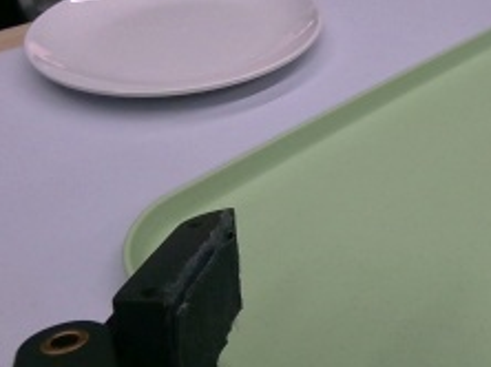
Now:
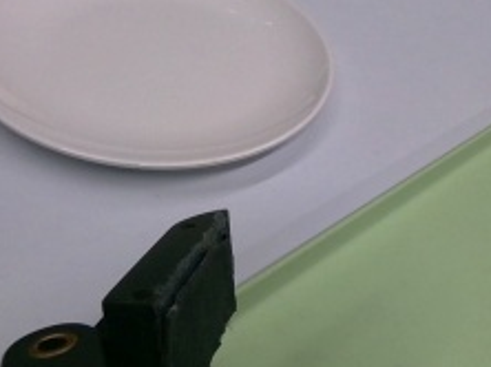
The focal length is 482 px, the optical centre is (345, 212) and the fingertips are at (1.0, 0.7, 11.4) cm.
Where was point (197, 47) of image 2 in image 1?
[209, 24]
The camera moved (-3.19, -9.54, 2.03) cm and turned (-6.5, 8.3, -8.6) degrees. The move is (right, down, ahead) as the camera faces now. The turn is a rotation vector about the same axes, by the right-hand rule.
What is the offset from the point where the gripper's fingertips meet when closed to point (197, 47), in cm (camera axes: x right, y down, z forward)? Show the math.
Match in image 1: (209, 24)
Lens distortion: small
Without the rotation = (209, 24) rotated by (6.5, -8.3, 8.6) degrees = (158, -80)
Parallax in y = -80 - 47 = -127 px
Pixels from centre = -80 - 212 = -292 px
Depth = (focal length * move down - pixels from centre * move ahead) / parallax = (482 * (-9.54) - (-292) * 2.03) / (-127) = (-4598.28 - (-592.76)) / (-127) = -4005.52 / (-127) = 31.5 cm
Right of the camera = (x - centre x) * depth / focal length = (197 - 345) * 31.5 / 482 = -9.7 cm
Down from the camera = (y - centre y) * depth / focal length = (47 - 212) * 31.5 / 482 = -10.8 cm
Offset = (right, down, depth) - fingertips = (-9.7, -10.8, 31.5) - (1.0, 0.7, 11.4) = (-10.7, -11.5, 20.1) cm
Between the fingers? no
